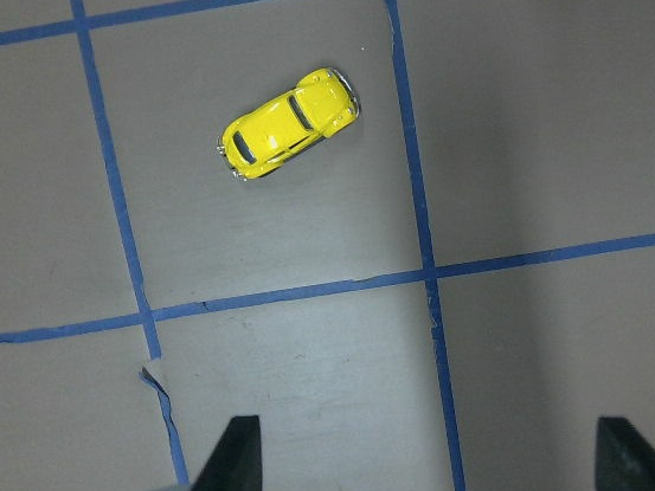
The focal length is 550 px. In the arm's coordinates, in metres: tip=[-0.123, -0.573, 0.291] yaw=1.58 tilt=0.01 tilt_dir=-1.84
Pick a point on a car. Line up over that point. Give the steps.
Car: at (322, 105)
Going straight down, the gripper lands at: (402, 262)
Offset right in the picture ≈ -0.058 m
Offset up in the picture ≈ 0.126 m
Picture right, in the arm's axes = (cos(yaw), sin(yaw)) = (cos(1.58), sin(1.58)) = (-0.009, 1.000)
Picture up, in the arm's axes = (-sin(yaw), cos(yaw)) = (-1.000, -0.009)
Move = offset right × picture right + offset up × picture up = -0.058 × (-0.009, 1.000) + 0.126 × (-1.000, -0.009) = (-0.125, -0.059) m
Target = tip + move = (-0.123, -0.573) + (-0.125, -0.059) = (-0.248, -0.632) m
Length of the move = √((-0.125)² + (-0.059)²) = 0.138 m
Already lined up (within 0.02 m)? 0.138 ≥ 0.02, so no
